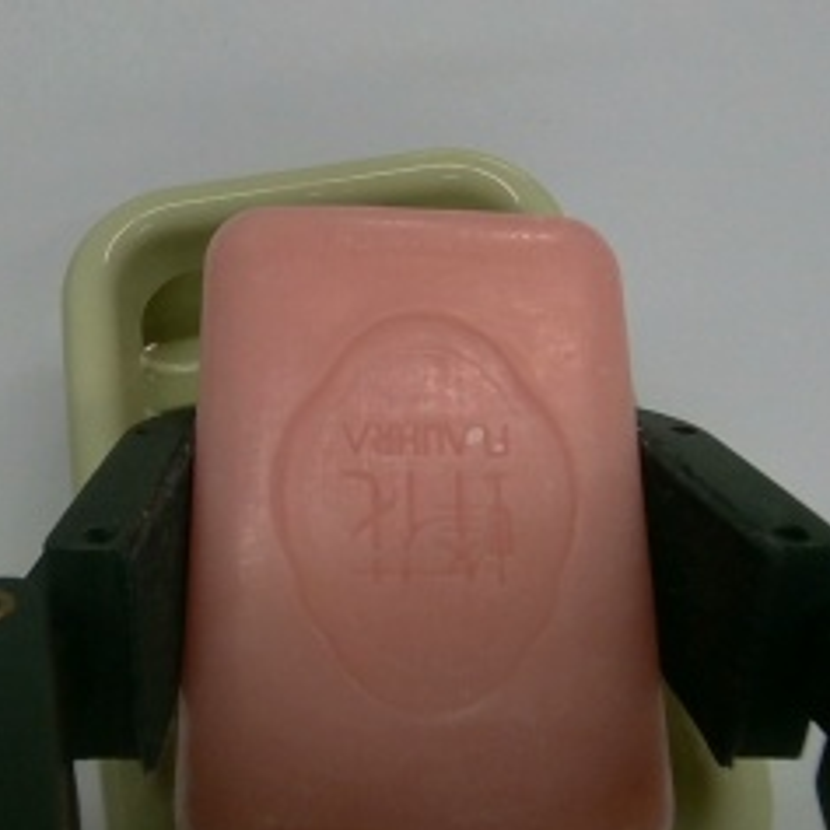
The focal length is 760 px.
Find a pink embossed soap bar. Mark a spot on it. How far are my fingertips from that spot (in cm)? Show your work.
Where the fingertips would meet: at (390, 471), depth ≈ 11.4 cm
Pink embossed soap bar: at (422, 677), depth ≈ 6.8 cm
Ahead = object depth − fingertip depth = 6.8 − 11.4 = -4.6 cm
Right of the fingertips ≈ -0.1 cm
Down from the fingertips ≈ 1.5 cm
Straight-line distance = √(ahead² + right² + down²) = √((-4.6)² + (-0.1)² + 1.5²) = 4.8 cm
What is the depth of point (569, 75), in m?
0.181
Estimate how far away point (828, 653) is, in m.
0.066
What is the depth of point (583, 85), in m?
0.180
